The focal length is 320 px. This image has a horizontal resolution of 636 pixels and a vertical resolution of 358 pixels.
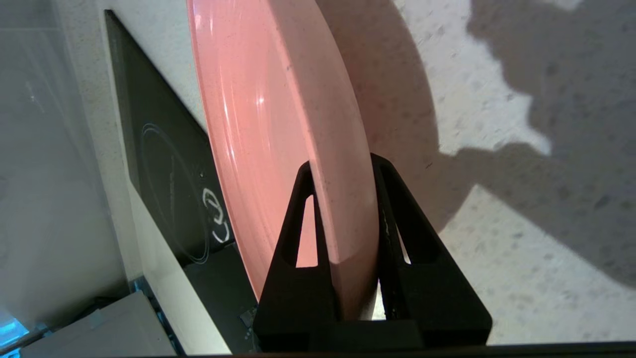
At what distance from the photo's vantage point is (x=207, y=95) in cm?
23.6

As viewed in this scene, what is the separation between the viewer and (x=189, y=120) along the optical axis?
1.024ft

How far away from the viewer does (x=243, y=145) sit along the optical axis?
9.35 inches

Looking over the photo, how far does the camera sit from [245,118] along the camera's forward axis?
22.6cm

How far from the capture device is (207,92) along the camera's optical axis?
0.769ft

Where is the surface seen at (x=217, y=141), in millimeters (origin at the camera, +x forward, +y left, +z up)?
(247, 77, 31)

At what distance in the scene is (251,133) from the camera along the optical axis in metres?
0.228

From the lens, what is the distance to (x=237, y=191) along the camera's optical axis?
0.253 m

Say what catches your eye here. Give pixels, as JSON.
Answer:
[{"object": "pink plate", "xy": [278, 125]}]

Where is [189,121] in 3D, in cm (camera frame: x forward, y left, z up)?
(31.2, 12.5, 5.9)

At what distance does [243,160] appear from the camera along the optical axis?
0.793ft
